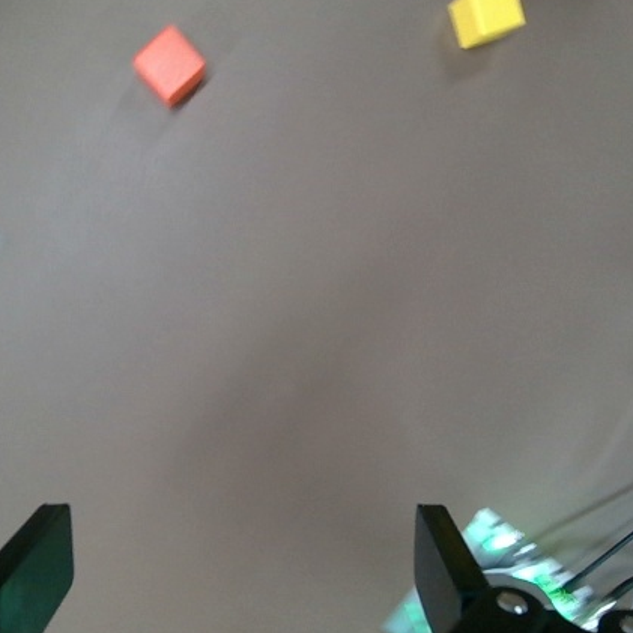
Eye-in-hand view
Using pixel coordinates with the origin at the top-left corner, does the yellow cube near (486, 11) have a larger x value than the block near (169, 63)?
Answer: Yes
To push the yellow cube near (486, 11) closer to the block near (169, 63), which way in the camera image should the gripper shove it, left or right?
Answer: Left
